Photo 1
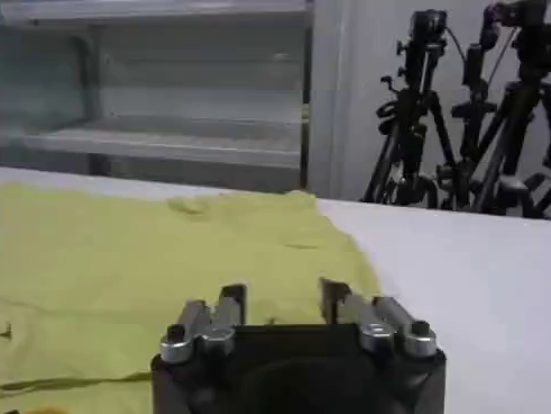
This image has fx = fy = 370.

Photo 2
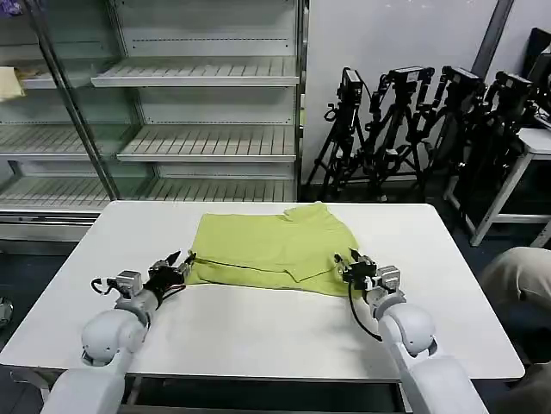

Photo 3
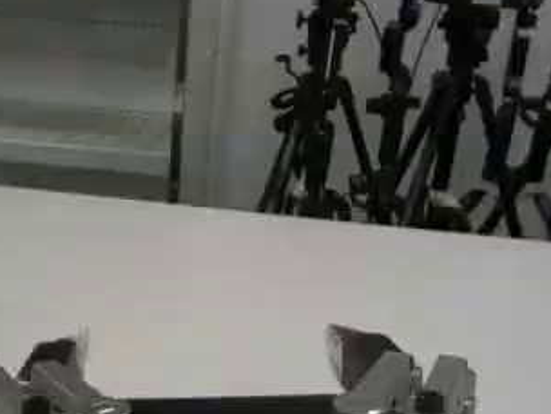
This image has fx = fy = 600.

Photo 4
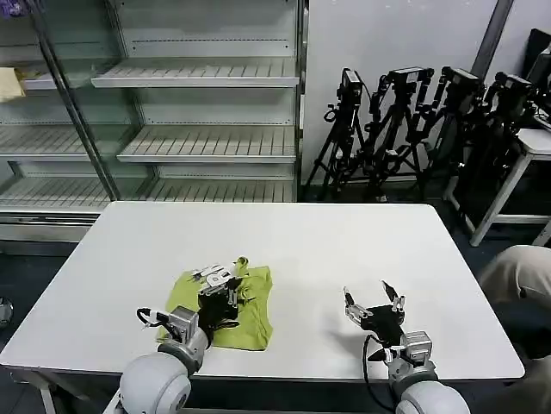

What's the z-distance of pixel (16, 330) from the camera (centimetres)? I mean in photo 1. 25.3 centimetres
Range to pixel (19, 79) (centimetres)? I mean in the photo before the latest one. 140.1 centimetres
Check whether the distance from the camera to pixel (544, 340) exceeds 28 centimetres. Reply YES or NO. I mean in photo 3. YES
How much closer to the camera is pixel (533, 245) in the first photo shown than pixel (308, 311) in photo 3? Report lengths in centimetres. 7.8 centimetres
